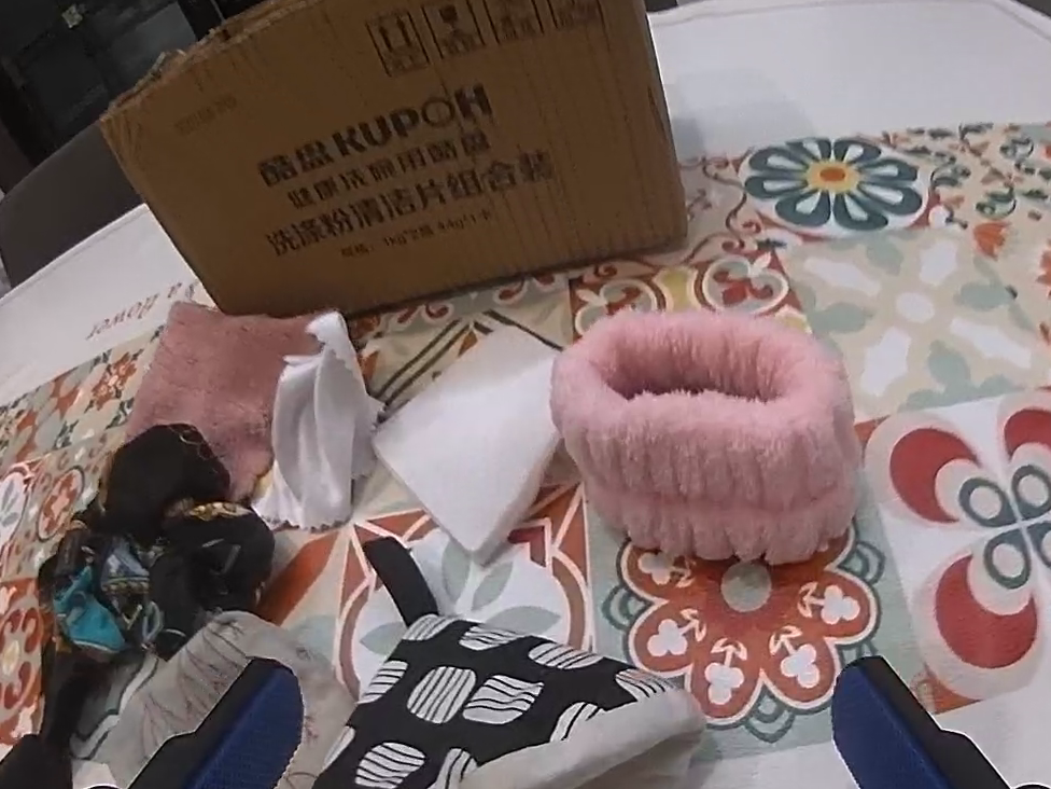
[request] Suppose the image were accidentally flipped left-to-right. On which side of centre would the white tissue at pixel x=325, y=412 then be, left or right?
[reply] Right.
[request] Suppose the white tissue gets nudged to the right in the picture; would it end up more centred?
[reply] Yes.
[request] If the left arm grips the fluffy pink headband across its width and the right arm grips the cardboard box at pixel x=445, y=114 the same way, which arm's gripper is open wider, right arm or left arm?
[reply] Right arm.
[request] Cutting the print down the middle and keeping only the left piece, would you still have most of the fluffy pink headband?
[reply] No.
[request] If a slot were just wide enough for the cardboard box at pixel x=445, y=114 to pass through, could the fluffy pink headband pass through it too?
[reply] Yes.
